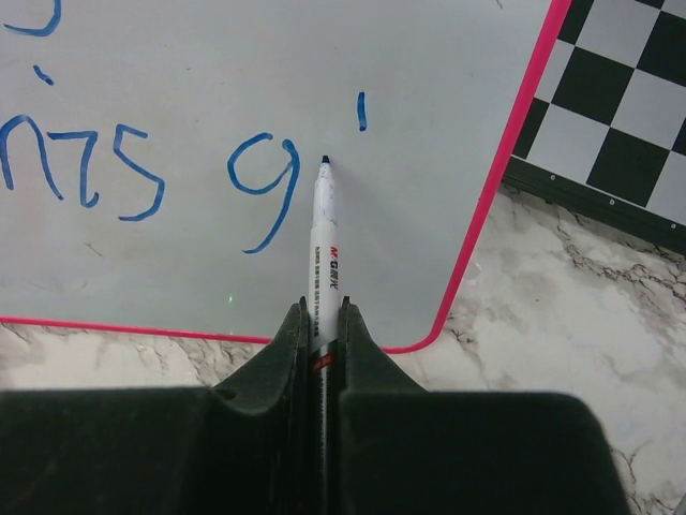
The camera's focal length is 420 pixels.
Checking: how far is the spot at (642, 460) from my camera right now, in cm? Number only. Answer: 25.0
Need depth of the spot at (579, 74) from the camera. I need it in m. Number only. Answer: 0.236
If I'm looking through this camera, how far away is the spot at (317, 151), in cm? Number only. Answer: 17.3
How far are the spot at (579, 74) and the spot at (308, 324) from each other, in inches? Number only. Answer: 8.8
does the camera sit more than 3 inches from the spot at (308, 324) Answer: Yes.
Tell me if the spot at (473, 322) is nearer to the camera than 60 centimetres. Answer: Yes.
